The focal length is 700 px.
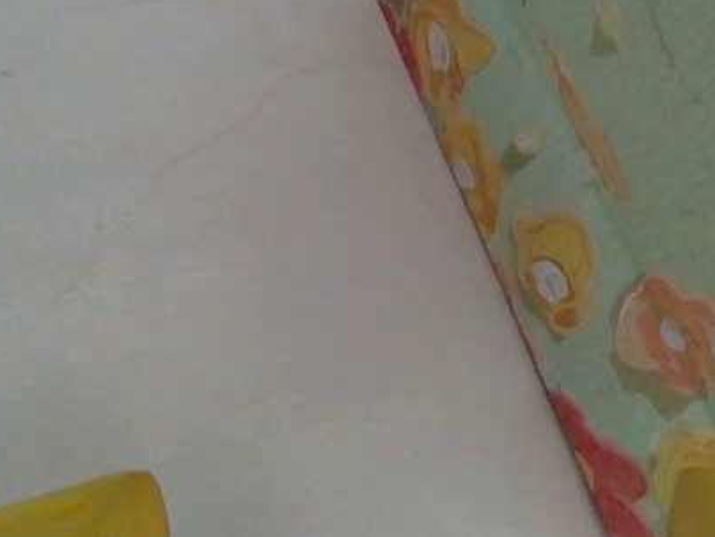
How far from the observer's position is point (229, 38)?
0.674ft

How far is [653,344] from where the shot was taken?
172 millimetres

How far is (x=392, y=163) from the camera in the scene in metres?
0.217

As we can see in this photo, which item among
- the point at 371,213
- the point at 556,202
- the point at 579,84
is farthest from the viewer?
the point at 371,213

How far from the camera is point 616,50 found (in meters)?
0.148

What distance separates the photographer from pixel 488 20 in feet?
0.597

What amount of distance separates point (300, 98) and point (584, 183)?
0.290 feet

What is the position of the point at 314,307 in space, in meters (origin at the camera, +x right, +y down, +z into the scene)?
(-0.012, 0.011, 0.199)

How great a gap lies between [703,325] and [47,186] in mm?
163

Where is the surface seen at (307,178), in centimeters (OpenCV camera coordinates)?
(-1.4, -2.7, 20.6)

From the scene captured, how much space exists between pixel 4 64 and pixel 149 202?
0.049 meters

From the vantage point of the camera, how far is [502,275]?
0.714ft

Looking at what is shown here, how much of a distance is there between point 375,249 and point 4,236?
9.7cm

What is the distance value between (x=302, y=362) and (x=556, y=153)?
8.8cm

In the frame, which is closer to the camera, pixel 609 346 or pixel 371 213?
pixel 609 346

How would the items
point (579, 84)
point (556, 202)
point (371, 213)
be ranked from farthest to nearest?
1. point (371, 213)
2. point (556, 202)
3. point (579, 84)

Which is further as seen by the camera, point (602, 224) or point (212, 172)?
point (212, 172)

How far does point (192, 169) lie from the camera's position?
7.62 inches

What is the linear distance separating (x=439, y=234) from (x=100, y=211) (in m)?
0.098

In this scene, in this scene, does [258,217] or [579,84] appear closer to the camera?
[579,84]

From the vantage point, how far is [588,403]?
20.3 centimetres

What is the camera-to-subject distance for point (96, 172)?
0.184 m

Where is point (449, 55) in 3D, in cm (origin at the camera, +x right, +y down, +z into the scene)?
(2.7, -6.3, 20.2)
